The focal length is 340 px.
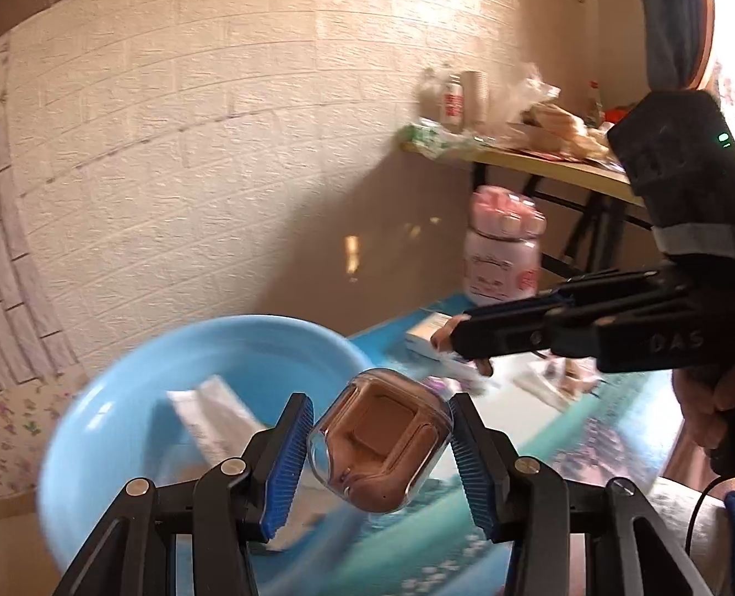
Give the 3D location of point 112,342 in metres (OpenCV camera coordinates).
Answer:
(-0.575, 0.092, 0.601)

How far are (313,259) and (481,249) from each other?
0.47 meters

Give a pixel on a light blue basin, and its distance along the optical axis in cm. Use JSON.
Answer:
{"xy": [122, 381], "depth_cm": 23.0}

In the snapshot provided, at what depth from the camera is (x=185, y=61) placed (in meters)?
0.46

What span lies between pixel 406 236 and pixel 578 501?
0.86 metres

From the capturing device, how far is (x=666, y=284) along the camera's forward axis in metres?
0.11

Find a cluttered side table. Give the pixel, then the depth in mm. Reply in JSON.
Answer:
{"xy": [518, 143], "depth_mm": 560}

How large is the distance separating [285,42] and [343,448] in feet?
2.44

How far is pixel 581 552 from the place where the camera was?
137mm

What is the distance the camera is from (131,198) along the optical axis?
0.53 meters

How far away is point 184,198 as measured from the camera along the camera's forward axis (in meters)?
0.59

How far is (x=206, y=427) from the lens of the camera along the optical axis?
0.22m

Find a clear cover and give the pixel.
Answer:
(380, 437)

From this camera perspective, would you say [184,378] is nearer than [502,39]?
Yes

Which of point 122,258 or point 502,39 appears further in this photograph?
point 502,39

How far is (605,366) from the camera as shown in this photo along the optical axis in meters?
0.09

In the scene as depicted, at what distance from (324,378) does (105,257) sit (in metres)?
0.60

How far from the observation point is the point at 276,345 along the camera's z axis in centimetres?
27.3

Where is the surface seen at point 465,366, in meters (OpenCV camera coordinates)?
(0.094, 0.065, 0.309)

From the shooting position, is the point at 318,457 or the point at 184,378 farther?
the point at 184,378
